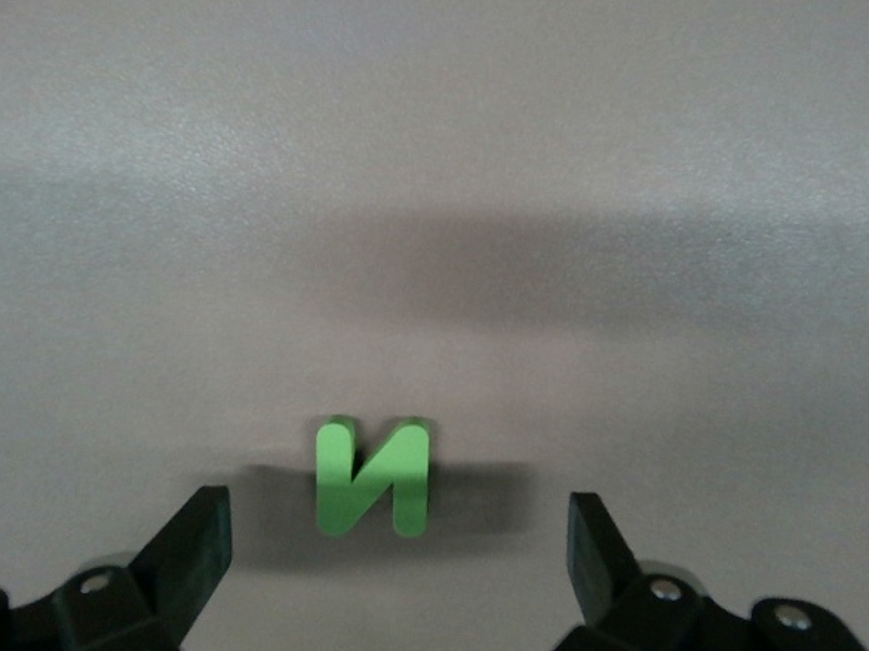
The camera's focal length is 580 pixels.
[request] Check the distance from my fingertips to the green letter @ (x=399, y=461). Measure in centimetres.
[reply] 2.1 cm
